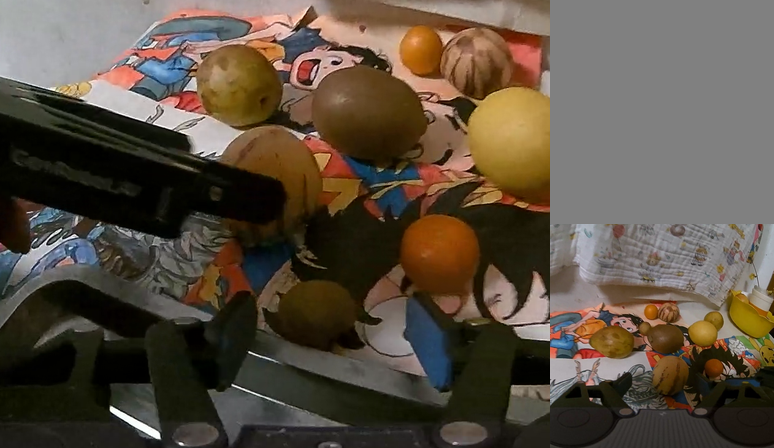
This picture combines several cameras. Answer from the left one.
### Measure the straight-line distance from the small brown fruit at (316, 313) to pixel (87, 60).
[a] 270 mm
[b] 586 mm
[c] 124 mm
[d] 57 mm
b

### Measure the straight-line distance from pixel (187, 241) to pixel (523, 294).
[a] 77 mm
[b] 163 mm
b

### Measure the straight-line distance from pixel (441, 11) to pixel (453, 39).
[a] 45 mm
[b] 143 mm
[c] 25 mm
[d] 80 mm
a

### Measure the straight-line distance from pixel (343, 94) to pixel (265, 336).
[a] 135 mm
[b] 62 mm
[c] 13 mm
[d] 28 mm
a

